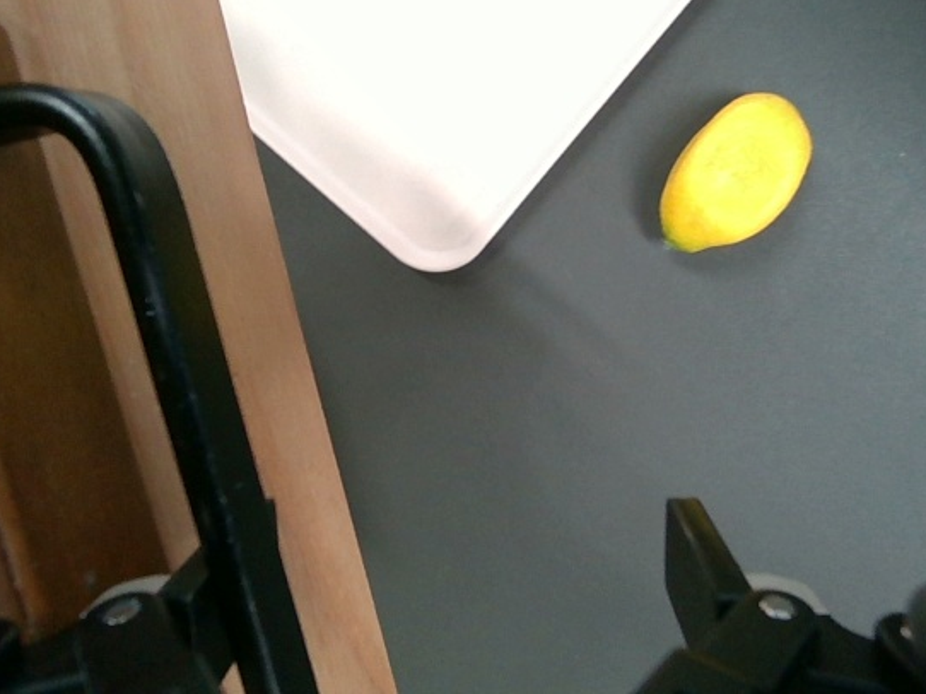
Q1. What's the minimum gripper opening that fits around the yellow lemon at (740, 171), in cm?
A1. Roughly 5.4 centimeters.

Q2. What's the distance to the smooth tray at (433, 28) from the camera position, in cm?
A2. Roughly 35.6 centimeters.

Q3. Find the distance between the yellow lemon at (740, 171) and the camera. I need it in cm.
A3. Roughly 31.1 centimeters.

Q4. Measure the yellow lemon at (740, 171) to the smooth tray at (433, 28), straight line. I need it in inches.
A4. Roughly 7.0 inches.

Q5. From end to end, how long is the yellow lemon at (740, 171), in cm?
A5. Roughly 8.5 centimeters.

